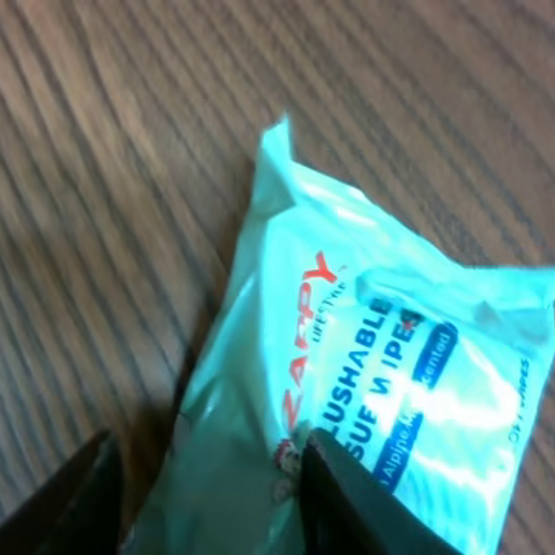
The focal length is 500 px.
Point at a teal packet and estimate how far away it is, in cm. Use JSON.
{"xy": [380, 344], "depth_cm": 9.1}
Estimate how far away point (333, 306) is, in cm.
9.2
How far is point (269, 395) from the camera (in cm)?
8.5
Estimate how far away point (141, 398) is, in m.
0.109
